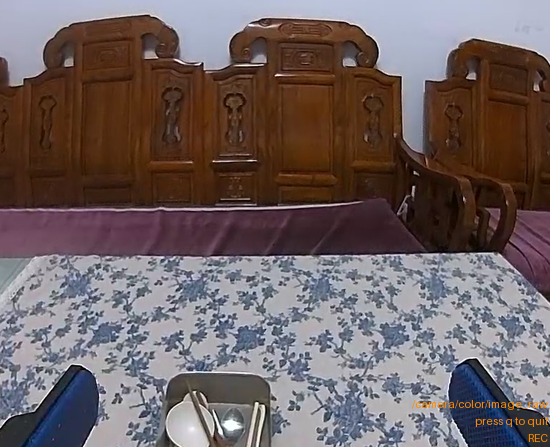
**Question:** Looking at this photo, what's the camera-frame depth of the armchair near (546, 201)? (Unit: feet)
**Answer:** I'd estimate 5.1 feet.

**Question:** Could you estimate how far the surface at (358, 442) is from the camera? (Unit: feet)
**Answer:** 1.5 feet.

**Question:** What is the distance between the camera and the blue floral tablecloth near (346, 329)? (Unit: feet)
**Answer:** It's about 2.2 feet away.

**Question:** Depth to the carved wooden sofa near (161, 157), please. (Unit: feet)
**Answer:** Roughly 4.9 feet.

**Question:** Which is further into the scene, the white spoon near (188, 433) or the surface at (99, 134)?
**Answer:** The surface at (99, 134) is further away.

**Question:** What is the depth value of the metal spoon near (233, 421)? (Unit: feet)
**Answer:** Around 1.6 feet.

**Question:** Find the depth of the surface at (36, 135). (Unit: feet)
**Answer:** Close to 4.7 feet.

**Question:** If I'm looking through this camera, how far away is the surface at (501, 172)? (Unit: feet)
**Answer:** The surface at (501, 172) sits about 5.1 feet away.

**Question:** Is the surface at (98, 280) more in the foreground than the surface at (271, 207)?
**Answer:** Yes

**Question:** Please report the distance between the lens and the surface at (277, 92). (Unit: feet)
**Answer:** I'd estimate 4.8 feet.

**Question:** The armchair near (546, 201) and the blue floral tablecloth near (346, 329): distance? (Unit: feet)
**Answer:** Roughly 4.4 feet.

